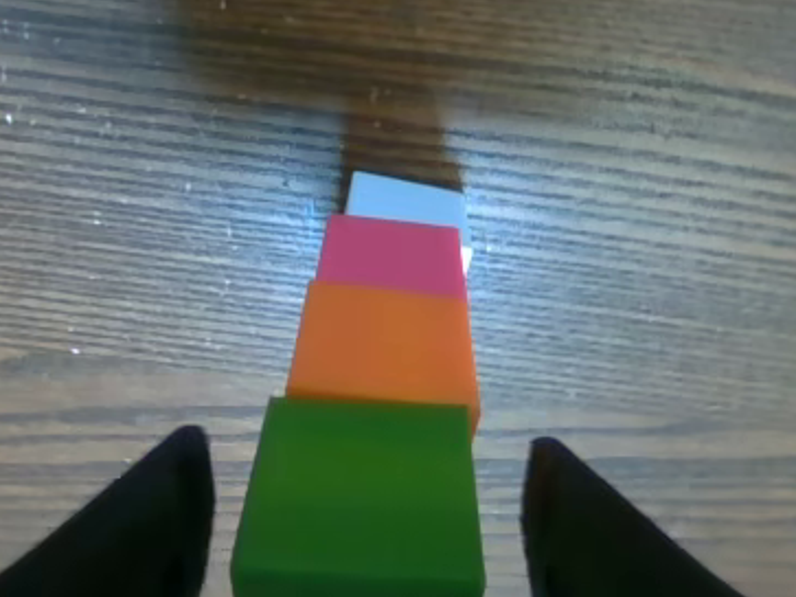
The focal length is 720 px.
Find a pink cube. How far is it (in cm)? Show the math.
Position in the image: (393, 257)
Endpoints: (323, 246), (461, 263)
Apparent size = √((461 - 323)² + (263 - 246)²) = 139 px
Real size ≈ 2.4 cm
Depth = focal length · real size / apparent size = 720 · 2.4 / 139 = 12.4 cm
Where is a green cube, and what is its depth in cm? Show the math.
Position in the image: (362, 514)
Endpoints: (244, 517), (476, 517)
Apparent size = 476 - 244 = 232 px
Real size ≈ 2.5 cm
Depth = focal length · real size / apparent size = 720 · 2.5 / 232 = 7.8 cm
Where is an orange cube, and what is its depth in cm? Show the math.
Position in the image: (387, 350)
Endpoints: (298, 334), (473, 366)
Apparent size = √((473 - 298)² + (366 - 334)²) = 178 px
Real size ≈ 2.5 cm
Depth = focal length · real size / apparent size = 720 · 2.5 / 178 = 10.1 cm
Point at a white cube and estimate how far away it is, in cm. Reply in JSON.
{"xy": [408, 200], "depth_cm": 16.1}
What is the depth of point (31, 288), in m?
0.182
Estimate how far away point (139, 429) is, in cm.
20.4
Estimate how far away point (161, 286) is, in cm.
18.0
